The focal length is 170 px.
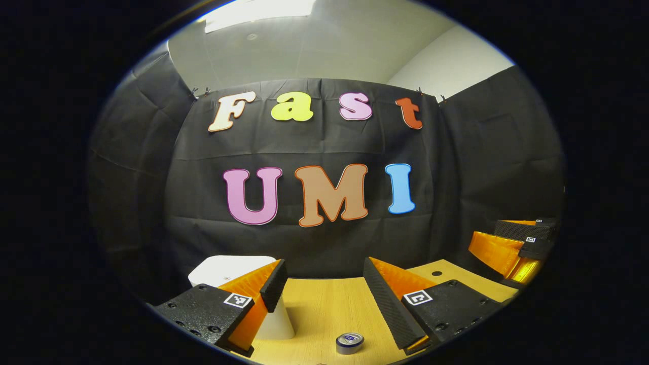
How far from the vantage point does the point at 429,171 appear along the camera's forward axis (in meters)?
0.703

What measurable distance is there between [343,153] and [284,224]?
0.454 meters

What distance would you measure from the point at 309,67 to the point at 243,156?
183.9 cm

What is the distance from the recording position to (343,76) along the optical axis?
1.725m

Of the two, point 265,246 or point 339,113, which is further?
point 339,113

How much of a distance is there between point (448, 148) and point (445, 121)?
8.34 inches

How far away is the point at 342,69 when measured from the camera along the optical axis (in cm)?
160.5

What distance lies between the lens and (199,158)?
0.671 meters

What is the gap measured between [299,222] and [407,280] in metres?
0.629

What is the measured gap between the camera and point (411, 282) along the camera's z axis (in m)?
0.087

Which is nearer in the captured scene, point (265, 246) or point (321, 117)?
point (265, 246)

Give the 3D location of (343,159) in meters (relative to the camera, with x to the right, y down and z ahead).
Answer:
(0.085, -0.126, 0.725)

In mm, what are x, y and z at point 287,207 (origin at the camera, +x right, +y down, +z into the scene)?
(-166, 119, 693)

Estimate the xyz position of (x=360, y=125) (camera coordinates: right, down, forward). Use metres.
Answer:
(0.183, -0.336, 0.748)

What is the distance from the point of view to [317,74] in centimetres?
171.8

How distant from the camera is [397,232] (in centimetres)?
71.3

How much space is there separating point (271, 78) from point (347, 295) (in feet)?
8.755

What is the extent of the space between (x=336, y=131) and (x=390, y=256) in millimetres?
772

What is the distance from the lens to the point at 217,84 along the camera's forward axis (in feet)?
5.167

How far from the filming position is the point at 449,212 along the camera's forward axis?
665 millimetres
